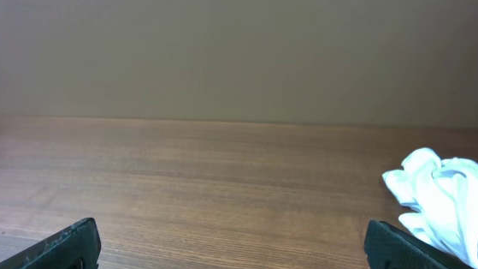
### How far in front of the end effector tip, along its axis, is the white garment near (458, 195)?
15.4 centimetres

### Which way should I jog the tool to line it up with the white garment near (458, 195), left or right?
right

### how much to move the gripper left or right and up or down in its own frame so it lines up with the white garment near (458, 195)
right 22.1 centimetres, then down 10.3 centimetres

